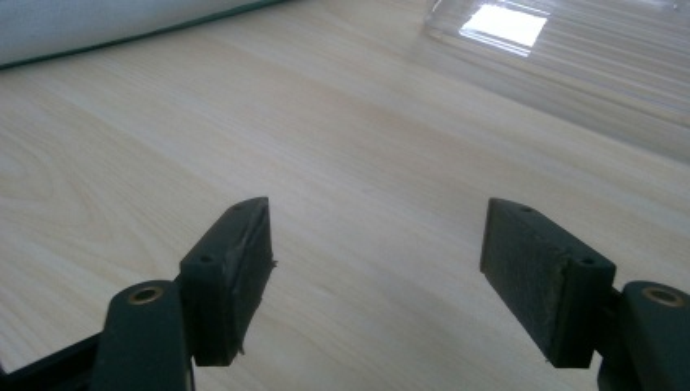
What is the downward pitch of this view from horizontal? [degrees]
64
